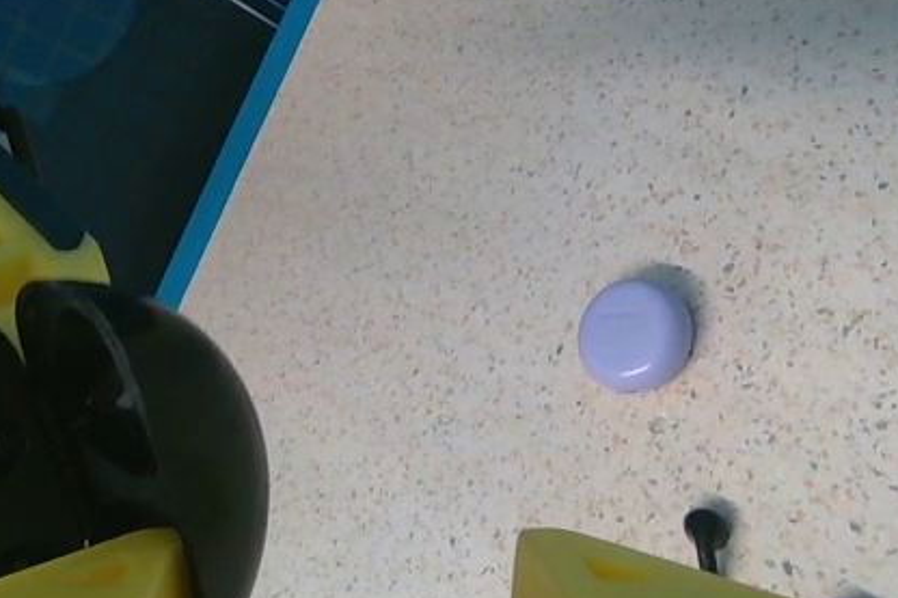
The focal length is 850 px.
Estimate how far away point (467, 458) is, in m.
0.417
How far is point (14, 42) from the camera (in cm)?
68.6
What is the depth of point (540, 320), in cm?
41.3
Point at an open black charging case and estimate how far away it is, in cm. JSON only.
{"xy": [26, 430], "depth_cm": 9.2}
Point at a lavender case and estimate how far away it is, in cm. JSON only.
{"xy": [637, 331], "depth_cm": 34.7}
